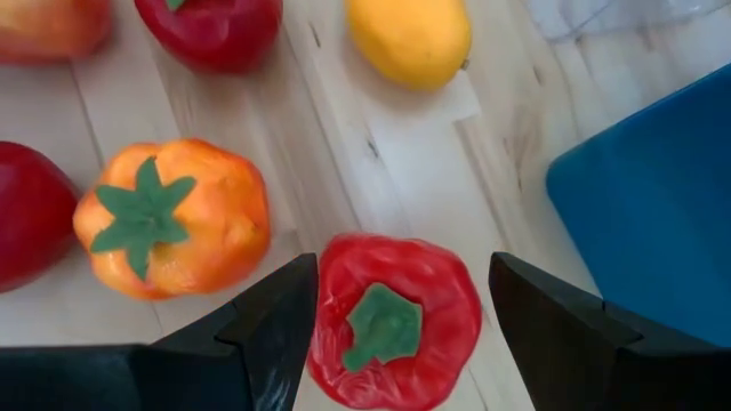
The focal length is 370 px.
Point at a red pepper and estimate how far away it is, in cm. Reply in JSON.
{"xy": [393, 320], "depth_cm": 13.6}
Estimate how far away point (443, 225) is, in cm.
21.9
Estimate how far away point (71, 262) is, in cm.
19.8
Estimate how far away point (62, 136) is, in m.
0.20
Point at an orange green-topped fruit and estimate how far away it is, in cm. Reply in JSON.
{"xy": [171, 223], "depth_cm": 14.6}
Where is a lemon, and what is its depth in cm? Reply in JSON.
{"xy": [408, 37], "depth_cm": 17.9}
